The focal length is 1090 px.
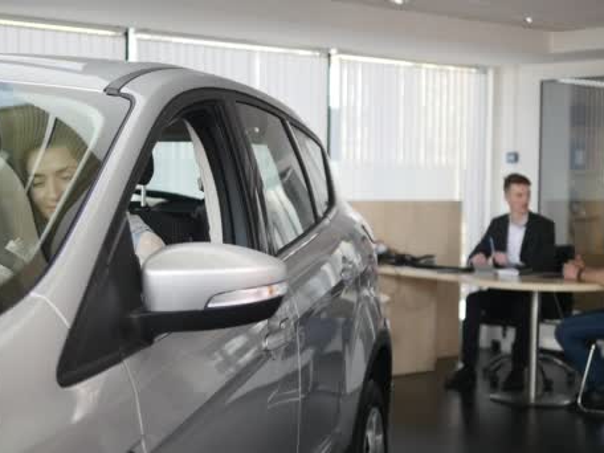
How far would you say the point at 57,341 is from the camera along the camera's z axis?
4.74 feet

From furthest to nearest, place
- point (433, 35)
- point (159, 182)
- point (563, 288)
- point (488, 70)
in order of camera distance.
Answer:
point (488, 70) > point (433, 35) > point (563, 288) > point (159, 182)

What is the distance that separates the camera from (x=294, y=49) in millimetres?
9579

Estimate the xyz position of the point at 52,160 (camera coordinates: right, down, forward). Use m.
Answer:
(-0.40, -0.10, 1.75)

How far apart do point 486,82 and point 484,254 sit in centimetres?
341

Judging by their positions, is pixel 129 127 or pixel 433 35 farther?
pixel 433 35

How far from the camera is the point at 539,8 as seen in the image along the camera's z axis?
8417mm

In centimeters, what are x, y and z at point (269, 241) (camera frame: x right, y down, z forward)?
(-7, 3, 248)

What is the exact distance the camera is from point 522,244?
806 cm

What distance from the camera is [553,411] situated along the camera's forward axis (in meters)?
7.16

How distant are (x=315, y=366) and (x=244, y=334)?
548 millimetres

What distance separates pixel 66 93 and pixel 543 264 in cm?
654

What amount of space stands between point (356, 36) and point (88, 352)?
755 centimetres

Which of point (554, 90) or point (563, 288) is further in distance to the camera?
point (554, 90)

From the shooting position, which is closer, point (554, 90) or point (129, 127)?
point (129, 127)

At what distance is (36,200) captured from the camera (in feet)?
5.51

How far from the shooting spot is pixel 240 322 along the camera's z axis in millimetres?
1658

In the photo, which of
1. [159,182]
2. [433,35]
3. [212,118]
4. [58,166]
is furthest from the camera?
[433,35]

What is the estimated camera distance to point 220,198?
239 cm

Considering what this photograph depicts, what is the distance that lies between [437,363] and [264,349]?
22.7 feet

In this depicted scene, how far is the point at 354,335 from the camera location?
10.2 feet

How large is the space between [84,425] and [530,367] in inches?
246

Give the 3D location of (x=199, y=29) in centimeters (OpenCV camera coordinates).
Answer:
(-79, -151, 843)
